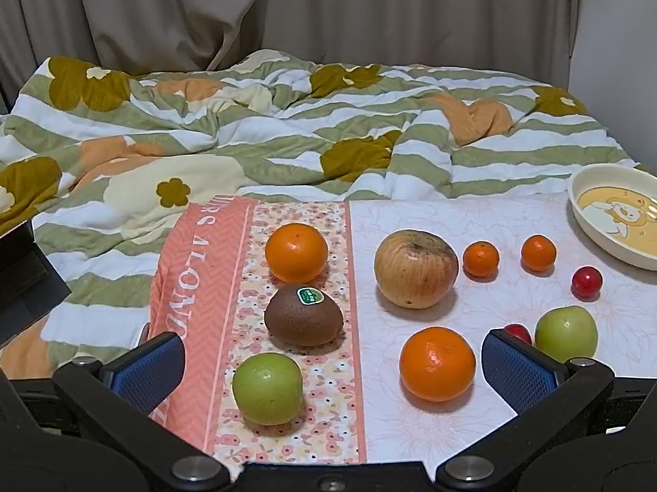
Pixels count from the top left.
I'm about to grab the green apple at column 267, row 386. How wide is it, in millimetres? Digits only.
49
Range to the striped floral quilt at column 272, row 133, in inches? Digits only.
40.5
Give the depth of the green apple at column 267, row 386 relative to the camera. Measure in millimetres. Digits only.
299
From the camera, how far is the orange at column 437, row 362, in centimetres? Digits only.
31.6
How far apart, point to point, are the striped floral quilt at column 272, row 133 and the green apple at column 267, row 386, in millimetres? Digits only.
803
